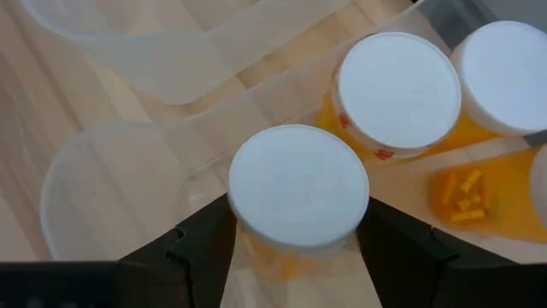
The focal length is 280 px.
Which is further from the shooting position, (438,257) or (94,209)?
(94,209)

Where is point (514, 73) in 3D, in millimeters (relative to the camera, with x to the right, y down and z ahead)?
(89, -30, 101)

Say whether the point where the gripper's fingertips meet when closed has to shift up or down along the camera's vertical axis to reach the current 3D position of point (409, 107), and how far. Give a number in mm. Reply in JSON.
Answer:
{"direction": "up", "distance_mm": 35}

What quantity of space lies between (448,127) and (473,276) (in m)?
0.059

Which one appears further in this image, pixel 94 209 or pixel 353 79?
pixel 94 209

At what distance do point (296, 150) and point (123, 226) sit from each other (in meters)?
0.114

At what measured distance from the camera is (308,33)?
0.583 ft

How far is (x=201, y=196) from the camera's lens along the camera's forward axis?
154 millimetres

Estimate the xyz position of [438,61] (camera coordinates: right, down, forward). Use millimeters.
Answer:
(60, -34, 100)

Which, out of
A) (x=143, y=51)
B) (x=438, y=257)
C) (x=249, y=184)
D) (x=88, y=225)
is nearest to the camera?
(x=438, y=257)

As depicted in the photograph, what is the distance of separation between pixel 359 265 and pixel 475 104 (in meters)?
0.100

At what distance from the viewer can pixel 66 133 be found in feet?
0.511

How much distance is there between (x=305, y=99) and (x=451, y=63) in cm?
8.0

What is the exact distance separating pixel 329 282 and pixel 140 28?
0.614ft

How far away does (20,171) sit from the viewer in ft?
0.492

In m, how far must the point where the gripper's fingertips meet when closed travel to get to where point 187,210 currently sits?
0.073

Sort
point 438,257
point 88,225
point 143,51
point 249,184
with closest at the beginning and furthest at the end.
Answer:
point 438,257 < point 249,184 < point 88,225 < point 143,51

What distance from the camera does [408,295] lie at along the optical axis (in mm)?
71

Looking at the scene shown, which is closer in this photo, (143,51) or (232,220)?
(232,220)

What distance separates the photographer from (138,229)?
0.488ft

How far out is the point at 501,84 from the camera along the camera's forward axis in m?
0.100

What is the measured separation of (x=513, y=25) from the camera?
10.7 centimetres

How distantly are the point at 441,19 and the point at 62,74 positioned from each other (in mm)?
242

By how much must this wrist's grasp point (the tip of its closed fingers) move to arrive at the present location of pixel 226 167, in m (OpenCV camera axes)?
(-0.036, -0.012, 0.049)

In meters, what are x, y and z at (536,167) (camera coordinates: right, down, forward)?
(0.094, 0.004, 0.098)

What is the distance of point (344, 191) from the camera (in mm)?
83

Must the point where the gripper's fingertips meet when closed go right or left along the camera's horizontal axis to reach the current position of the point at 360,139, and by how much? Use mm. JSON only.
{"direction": "right", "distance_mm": 20}
